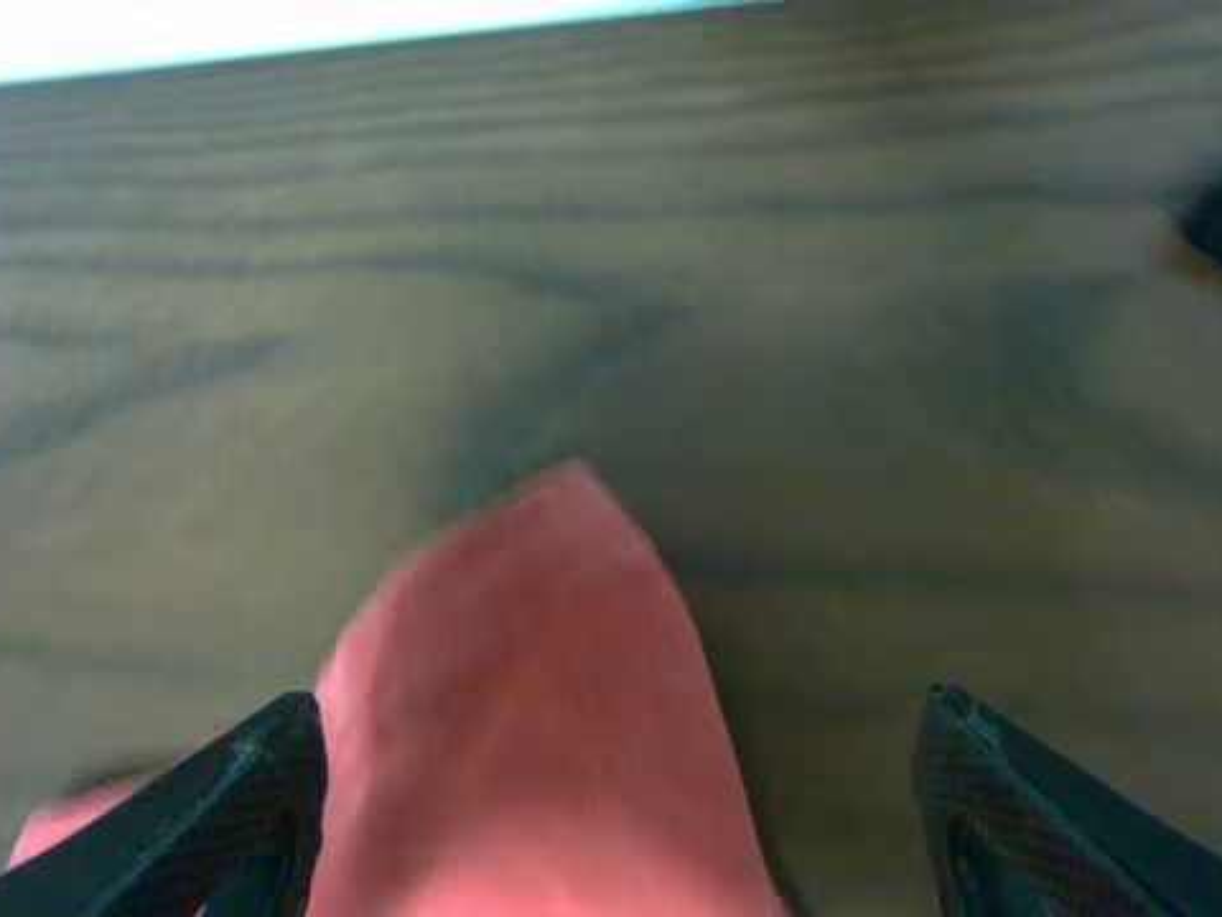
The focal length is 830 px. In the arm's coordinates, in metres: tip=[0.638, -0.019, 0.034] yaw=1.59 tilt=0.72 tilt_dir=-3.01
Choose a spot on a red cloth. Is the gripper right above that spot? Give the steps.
Red cloth: pixel (538, 798)
Spot straight below the gripper: (635, 744)
Error right in the picture ≈ -0.014 m
Error up in the picture ≈ -0.008 m
Picture right, in the arm's axes = (cos(yaw), sin(yaw)) = (cos(1.59), sin(1.59)) = (-0.019, 1.000)
Picture up, in the arm's axes = (-sin(yaw), cos(yaw)) = (-1.000, -0.019)
Move = error right · picture right + error up · picture up = -0.014 · (-0.019, 1.000) + (-0.008) · (-1.000, -0.019) = (0.008, -0.014) m
Target = tip + move = (0.638, -0.019) + (0.008, -0.014) = (0.646, -0.033) m
Distance to move = √(0.008² + (-0.014)²) = 0.016 m
Lined up (within 0.02 m)? 0.016 < 0.02, so yes
